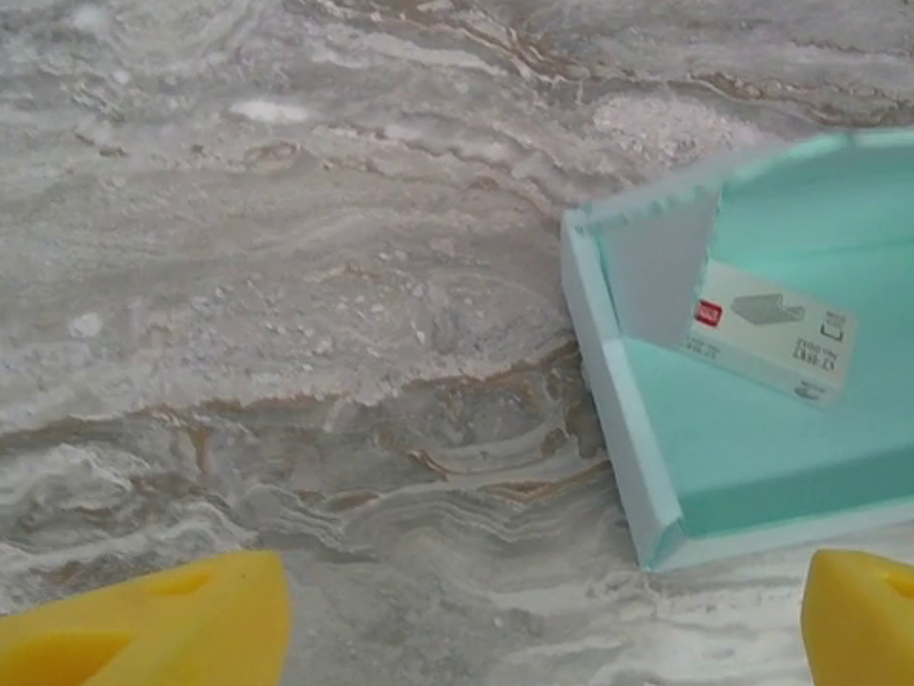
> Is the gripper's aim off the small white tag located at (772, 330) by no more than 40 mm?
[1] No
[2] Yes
1
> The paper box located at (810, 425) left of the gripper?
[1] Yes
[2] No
2
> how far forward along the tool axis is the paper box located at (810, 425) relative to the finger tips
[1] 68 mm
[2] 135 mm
2
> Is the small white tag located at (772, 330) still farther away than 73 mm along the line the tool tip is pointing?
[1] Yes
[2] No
1
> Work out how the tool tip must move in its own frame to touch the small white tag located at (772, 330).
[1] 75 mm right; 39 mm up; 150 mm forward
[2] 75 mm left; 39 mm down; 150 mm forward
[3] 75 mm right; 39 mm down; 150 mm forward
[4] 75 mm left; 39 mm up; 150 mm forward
3
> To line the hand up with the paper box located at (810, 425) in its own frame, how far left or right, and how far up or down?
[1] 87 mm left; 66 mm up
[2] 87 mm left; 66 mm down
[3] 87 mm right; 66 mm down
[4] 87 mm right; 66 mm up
3
